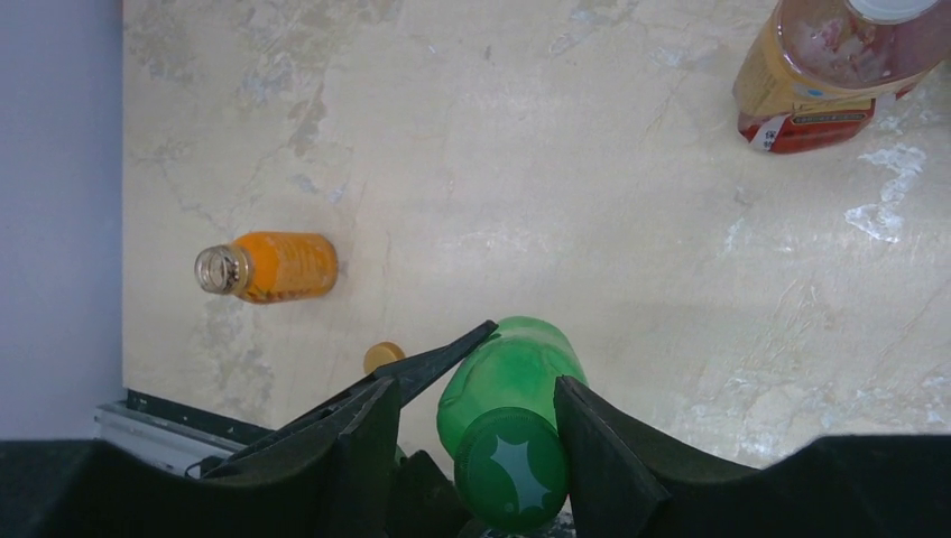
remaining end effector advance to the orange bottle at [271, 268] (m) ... 0.214
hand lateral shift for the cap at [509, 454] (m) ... right by 0.008
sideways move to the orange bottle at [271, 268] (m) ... left by 0.167
